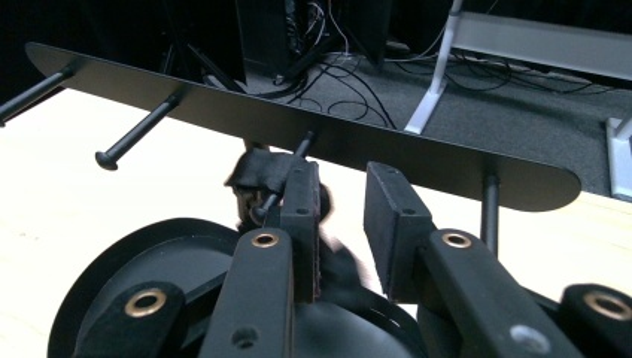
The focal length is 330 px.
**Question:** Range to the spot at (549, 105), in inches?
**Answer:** Approx. 58.8 inches.

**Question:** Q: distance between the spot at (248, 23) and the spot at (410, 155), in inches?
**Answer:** Approx. 60.7 inches.

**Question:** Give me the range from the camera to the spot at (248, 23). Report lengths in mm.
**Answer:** Approx. 1451 millimetres.

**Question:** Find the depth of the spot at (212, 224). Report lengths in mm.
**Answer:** Approx. 287 millimetres.

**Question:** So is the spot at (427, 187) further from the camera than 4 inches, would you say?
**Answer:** Yes.

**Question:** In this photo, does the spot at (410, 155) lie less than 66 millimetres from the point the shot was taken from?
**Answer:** No.

